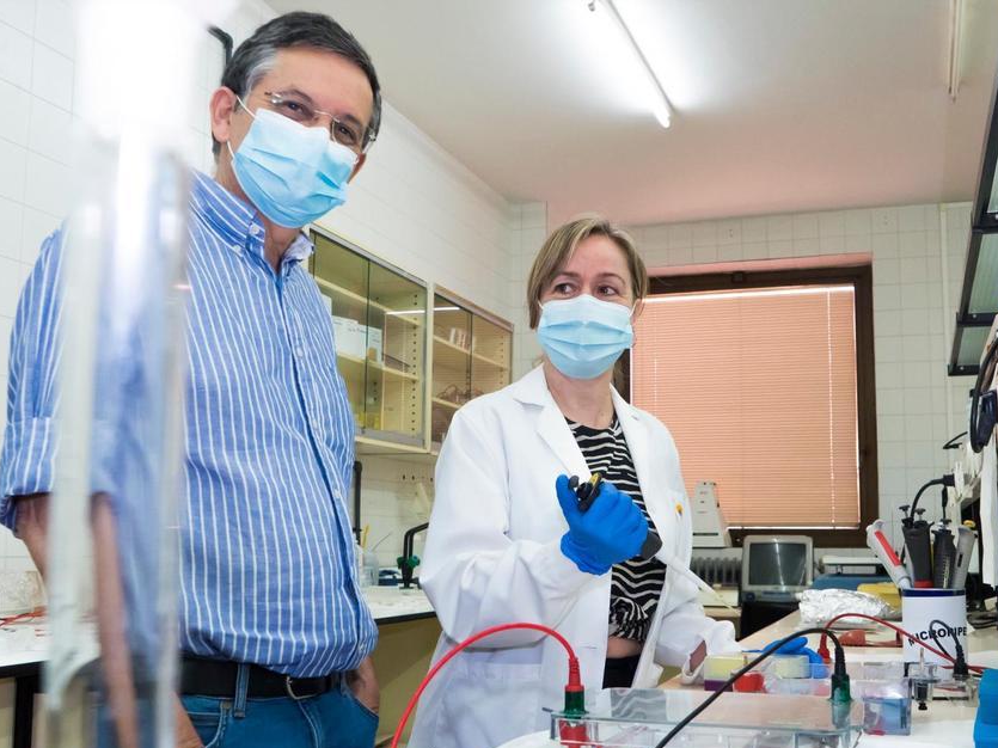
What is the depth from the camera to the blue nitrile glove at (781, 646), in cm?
149.4
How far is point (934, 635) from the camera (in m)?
1.526
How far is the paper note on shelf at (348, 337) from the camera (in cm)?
370.5
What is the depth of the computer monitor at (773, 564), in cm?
421.1
